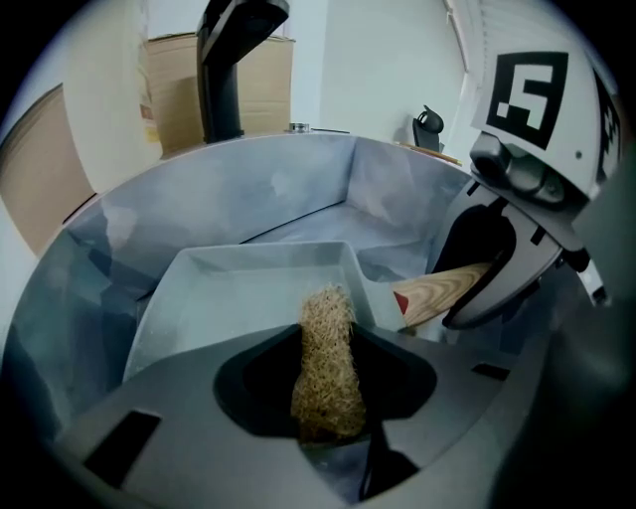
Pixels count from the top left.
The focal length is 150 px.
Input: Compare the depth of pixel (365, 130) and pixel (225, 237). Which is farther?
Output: pixel (365, 130)
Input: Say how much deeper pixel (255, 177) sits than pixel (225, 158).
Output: 3.6 centimeters
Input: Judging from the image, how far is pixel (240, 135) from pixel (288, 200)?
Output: 11.2 centimeters
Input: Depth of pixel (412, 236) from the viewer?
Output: 23.4 centimeters
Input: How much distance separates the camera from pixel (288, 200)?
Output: 21.6 centimeters
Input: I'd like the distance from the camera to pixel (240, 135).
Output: 15.1 centimeters
